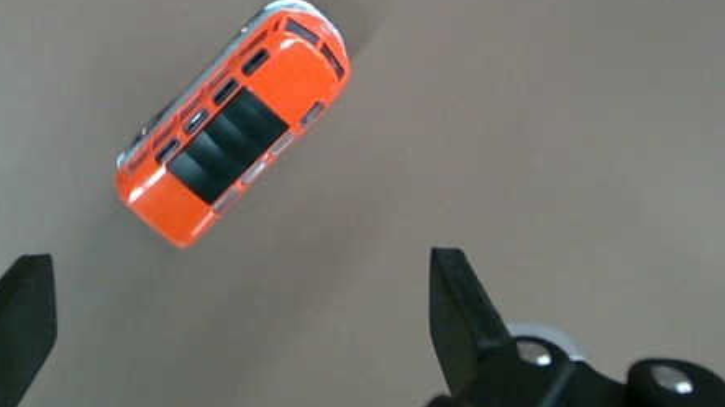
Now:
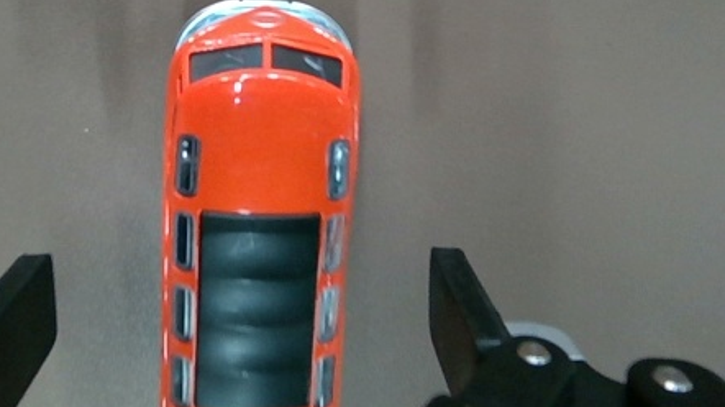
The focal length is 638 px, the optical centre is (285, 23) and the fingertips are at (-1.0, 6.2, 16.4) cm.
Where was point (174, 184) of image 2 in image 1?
[242, 64]
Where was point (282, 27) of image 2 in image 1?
[330, 37]
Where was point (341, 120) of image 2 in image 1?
[328, 94]
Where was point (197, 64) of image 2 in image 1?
[289, 24]
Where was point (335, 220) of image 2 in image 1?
[292, 134]
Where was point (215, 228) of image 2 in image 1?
[243, 97]
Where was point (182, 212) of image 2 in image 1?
[235, 79]
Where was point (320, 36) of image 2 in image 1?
[341, 54]
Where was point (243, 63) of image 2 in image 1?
[308, 39]
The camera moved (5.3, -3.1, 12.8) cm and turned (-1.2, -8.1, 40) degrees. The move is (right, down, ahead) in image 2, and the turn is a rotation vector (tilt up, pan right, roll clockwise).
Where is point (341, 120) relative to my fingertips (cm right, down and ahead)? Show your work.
Same point in image 1: (328, 94)
Lens distortion: small
Corrected for the turn = (328, 94) rotated by (1.2, 8.1, -40) degrees = (445, 7)
Parallax in y = 7 - 120 = -113 px
Pixels from centre = 7 - 23 = -16 px
Depth = (focal length * move down - pixels from centre * move ahead) / parallax = (638 * (-3.1) - (-16) * 12.8) / (-113) = (-1977.8 - (-204.8)) / (-113) = -1773 / (-113) = 15.7 cm
Right of the camera = (x - centre x) * depth / focal length = (341 - 285) * 15.7 / 638 = 1.4 cm
Down from the camera = (y - centre y) * depth / focal length = (120 - 23) * 15.7 / 638 = 2.4 cm
Offset = (right, down, depth) - fingertips = (1.4, 2.4, 15.7) - (-1.0, 6.2, 16.4) = (2.4, -3.8, -0.7) cm
Would the fingertips close on that exact spot? no
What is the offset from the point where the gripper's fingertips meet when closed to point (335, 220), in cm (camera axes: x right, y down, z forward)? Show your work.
Same point in image 1: (292, 134)
Lens distortion: small
Corrected for the turn = (292, 134) rotated by (1.2, 8.1, -40) degrees = (442, 62)
Parallax in y = 62 - 220 = -158 px
Pixels from centre = 62 - 23 = 39 px
Depth = (focal length * move down - pixels from centre * move ahead) / parallax = (638 * (-3.1) - 39 * 12.8) / (-158) = (-1977.8 - 499.2) / (-158) = -2477 / (-158) = 15.7 cm
Right of the camera = (x - centre x) * depth / focal length = (335 - 285) * 15.7 / 638 = 1.2 cm
Down from the camera = (y - centre y) * depth / focal length = (220 - 23) * 15.7 / 638 = 4.8 cm
Offset = (right, down, depth) - fingertips = (1.2, 4.8, 15.7) - (-1.0, 6.2, 16.4) = (2.2, -1.4, -0.7) cm
Would the fingertips close on that exact spot? maybe
